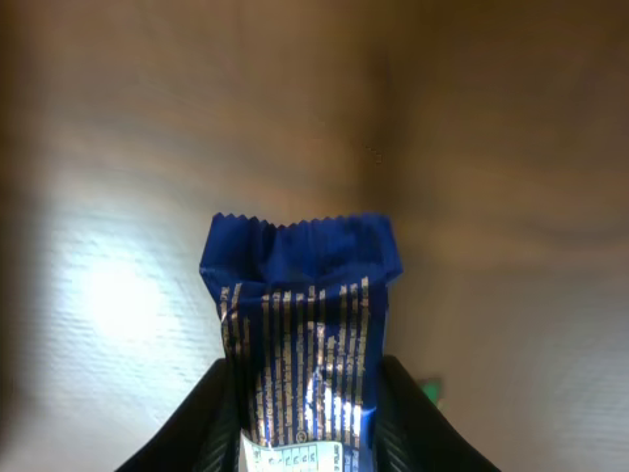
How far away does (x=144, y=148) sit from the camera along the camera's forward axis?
15.4cm

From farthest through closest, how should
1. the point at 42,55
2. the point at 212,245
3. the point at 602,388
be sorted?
the point at 602,388 > the point at 42,55 > the point at 212,245

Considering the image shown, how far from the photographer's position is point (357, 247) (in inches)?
3.29

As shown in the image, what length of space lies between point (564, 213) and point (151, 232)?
0.549 feet

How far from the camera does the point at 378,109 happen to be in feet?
0.516

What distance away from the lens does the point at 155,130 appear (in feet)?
0.500

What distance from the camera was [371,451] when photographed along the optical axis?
0.270 feet

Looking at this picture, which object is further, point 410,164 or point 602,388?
point 602,388

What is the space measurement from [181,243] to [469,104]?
0.123 metres

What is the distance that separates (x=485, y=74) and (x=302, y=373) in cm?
13.0

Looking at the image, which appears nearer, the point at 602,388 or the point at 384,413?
the point at 384,413

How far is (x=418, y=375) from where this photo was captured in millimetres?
199

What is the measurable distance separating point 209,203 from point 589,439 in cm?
22.4

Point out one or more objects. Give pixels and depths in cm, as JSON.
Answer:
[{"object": "blue bar", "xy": [303, 327], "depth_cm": 8.0}]

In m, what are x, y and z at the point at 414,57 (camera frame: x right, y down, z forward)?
(0.036, -0.064, 0.152)

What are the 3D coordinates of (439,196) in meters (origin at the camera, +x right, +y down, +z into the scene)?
(0.049, -0.016, 0.170)

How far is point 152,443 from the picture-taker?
0.061 metres

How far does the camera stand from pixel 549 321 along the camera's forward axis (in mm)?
195
